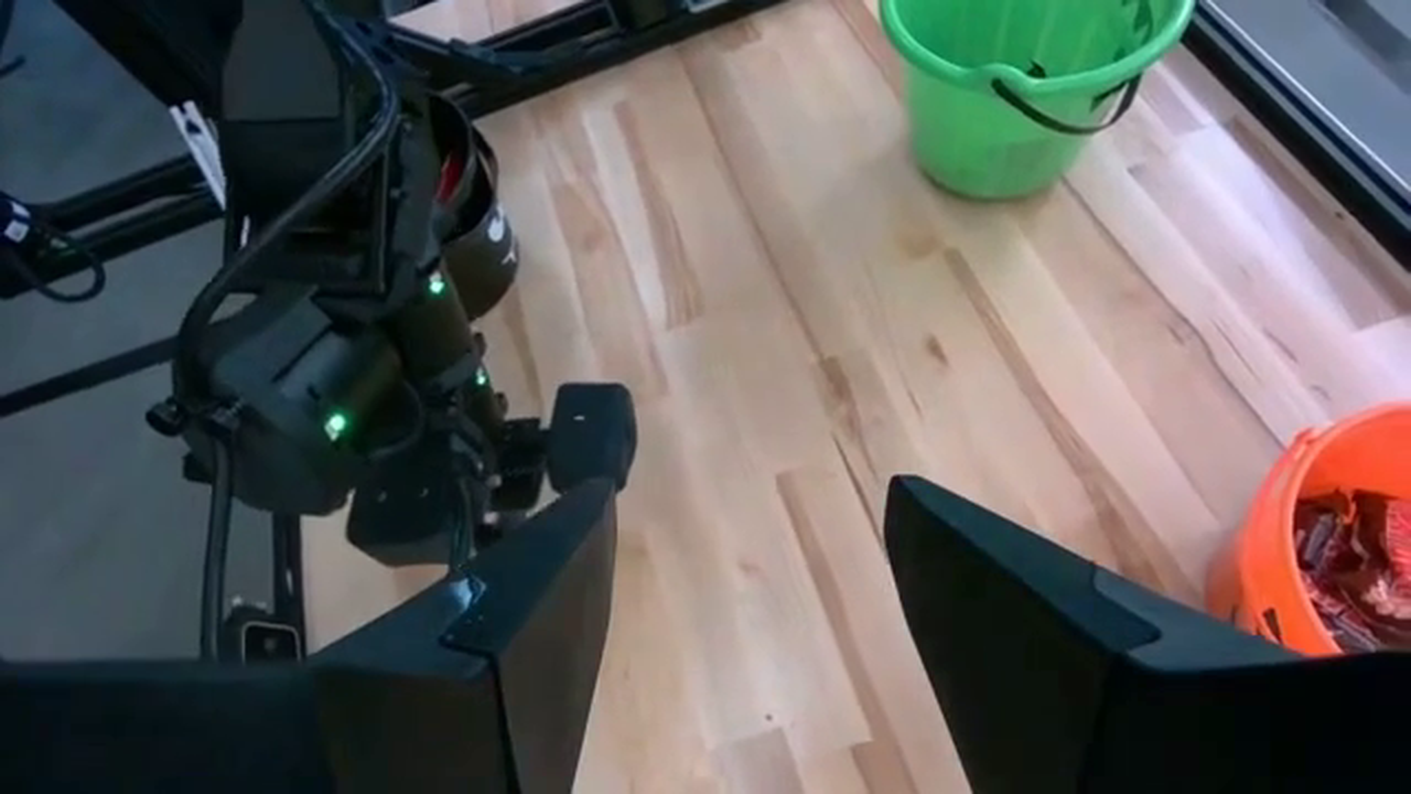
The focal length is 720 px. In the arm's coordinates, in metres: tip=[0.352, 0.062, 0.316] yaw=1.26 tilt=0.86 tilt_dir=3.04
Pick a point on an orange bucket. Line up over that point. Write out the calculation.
Orange bucket: pixel (1350, 459)
Spot straight below the gripper: (862, 695)
Gap right in the image ≈ 0.227 m
Gap up in the image ≈ 0.088 m
Image right, in the arm's axes = (cos(yaw), sin(yaw)) = (cos(1.26), sin(1.26)) = (0.306, 0.952)
Image up, in the arm's axes = (-sin(yaw), cos(yaw)) = (-0.952, 0.306)
Move = gap right * image right + gap up * image up = 0.227 * (0.306, 0.952) + 0.088 * (-0.952, 0.306) = (-0.014, 0.243) m
New position = tip + move = (0.352, 0.062) + (-0.014, 0.243) = (0.338, 0.305) m
Distance to move = sqrt((-0.014)^2 + 0.243^2) = 0.243 m
Lined up before moving (within 0.02 m)? 0.243 >= 0.02, so no
